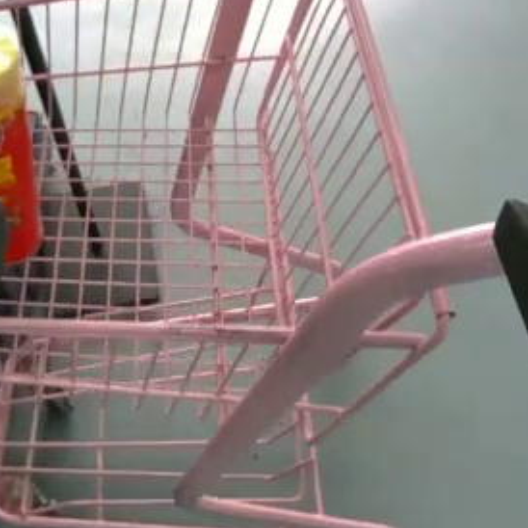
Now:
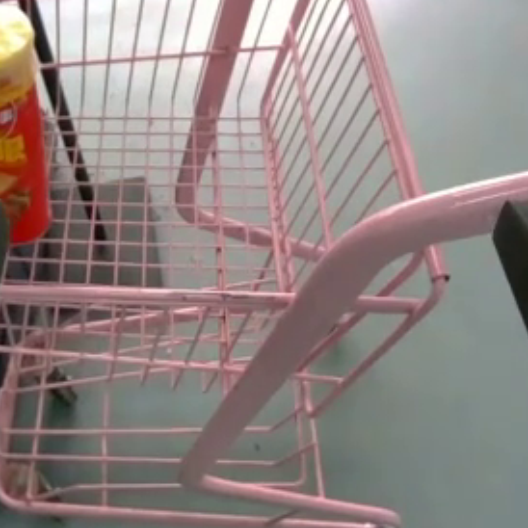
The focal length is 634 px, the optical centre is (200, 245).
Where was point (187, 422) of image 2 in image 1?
[186, 435]
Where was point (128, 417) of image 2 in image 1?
[124, 427]
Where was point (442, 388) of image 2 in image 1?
[442, 396]
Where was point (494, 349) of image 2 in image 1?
[494, 356]
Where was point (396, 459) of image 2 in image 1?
[395, 469]
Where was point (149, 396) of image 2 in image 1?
[145, 405]
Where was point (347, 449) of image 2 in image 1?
[346, 459]
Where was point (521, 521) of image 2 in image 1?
out of view
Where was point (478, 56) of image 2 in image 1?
[477, 57]
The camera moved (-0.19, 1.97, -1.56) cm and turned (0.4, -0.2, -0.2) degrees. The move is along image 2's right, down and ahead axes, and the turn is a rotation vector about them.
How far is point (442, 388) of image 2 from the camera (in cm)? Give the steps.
In image 1: (442, 396)
Lens distortion: small
Without the rotation = (442, 396) rotated by (-0.4, 0.2, 0.2) degrees = (444, 402)
Disparity in y = 402 - 388 = 14 px
Pixels from centre = 402 - 245 = 157 px
Depth = (focal length * move down - pixels from centre * move ahead) / disparity = (634 * 1.97 - 157 * (-1.56)) / 14 = (1248.98 - (-244.92)) / 14 = 1493.9 / 14 = 106.7 cm
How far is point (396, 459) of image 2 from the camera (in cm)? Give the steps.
In image 1: (395, 469)
Lens distortion: small
Without the rotation = (395, 469) rotated by (-0.4, 0.2, 0.2) degrees = (397, 475)
Disparity in y = 475 - 459 = 16 px
Pixels from centre = 475 - 245 = 230 px
Depth = (focal length * move down - pixels from centre * move ahead) / disparity = (634 * 1.97 - 230 * (-1.56)) / 16 = (1248.98 - (-358.8)) / 16 = 1607.78 / 16 = 100.5 cm
